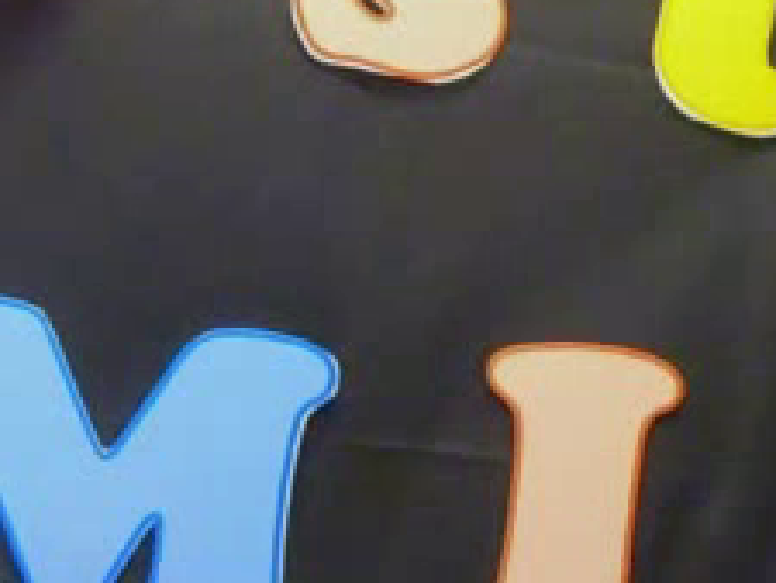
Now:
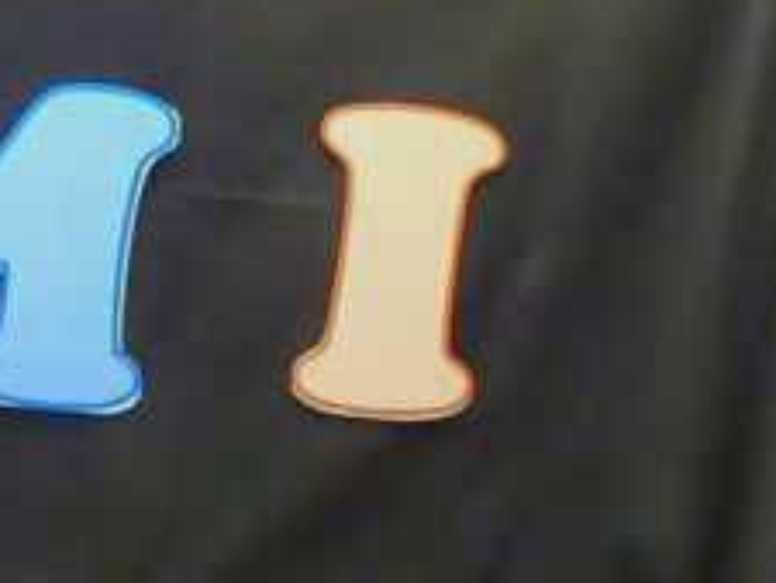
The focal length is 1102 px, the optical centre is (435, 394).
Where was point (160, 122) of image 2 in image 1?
[317, 369]
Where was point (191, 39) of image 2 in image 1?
[346, 276]
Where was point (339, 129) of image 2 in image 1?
[505, 371]
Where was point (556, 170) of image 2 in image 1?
[737, 404]
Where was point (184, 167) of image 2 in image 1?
[343, 416]
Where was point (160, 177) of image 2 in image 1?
[319, 428]
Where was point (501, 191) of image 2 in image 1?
[679, 431]
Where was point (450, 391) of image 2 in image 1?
out of view
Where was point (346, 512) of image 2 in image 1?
out of view
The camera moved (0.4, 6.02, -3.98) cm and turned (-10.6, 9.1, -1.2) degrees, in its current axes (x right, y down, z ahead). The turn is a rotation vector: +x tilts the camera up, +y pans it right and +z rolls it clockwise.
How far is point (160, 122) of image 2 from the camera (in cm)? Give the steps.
In image 1: (317, 369)
Lens distortion: too large to triangulate
Depth by eye ≈ 79.9 cm
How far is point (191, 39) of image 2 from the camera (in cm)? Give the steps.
In image 1: (346, 276)
Lens distortion: too large to triangulate
Depth by eye ≈ 80.4 cm
